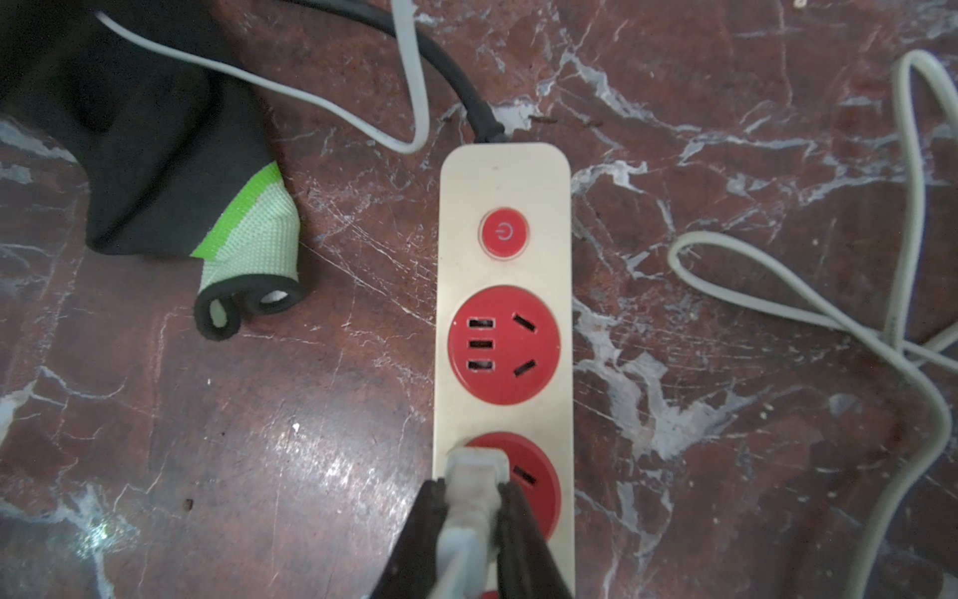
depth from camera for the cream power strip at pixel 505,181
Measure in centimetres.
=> The depth is 11.7 cm.
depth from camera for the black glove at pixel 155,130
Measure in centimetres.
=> The depth is 14.0 cm.
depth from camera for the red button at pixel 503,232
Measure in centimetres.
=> The depth is 11.6 cm.
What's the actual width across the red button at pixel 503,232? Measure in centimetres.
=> About 1.7 cm.
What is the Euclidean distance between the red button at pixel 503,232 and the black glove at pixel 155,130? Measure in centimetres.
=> The distance is about 15.1 cm.
